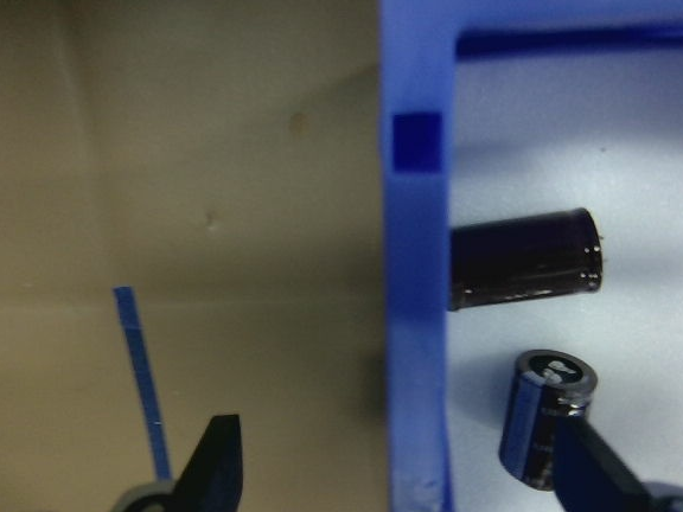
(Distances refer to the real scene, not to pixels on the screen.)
Find the distance between point x=333, y=170 and point x=632, y=158.
Answer:
4.4 inches.
Find the depth of point x=586, y=292.
Answer:
7.3 inches.
Please compute the straight-line distance between point x=230, y=320 and point x=605, y=184.
Answer:
6.7 inches.
Between point x=509, y=506 and point x=591, y=160, what's the distance?
Answer:
6.4 inches.
Distance of point x=333, y=170 from camera < 7 inches? Reply YES or NO.
Answer:
NO.
